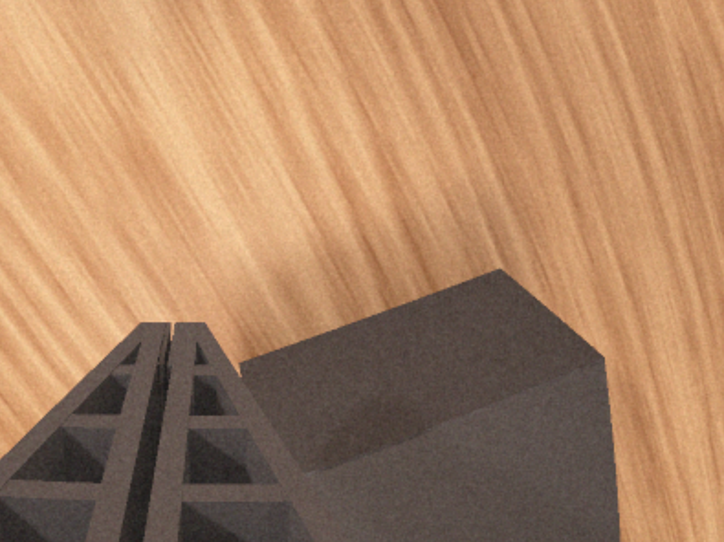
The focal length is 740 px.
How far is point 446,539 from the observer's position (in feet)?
0.67

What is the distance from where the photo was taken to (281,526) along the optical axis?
8.0cm

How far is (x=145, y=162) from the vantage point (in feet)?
0.74

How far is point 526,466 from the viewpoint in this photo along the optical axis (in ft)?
0.66

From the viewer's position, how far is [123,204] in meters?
0.23

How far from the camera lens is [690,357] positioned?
30.3 cm

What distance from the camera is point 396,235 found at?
25.3cm

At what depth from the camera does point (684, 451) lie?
1.055 feet

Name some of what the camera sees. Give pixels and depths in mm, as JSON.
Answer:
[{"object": "box", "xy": [462, 467], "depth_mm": 196}]
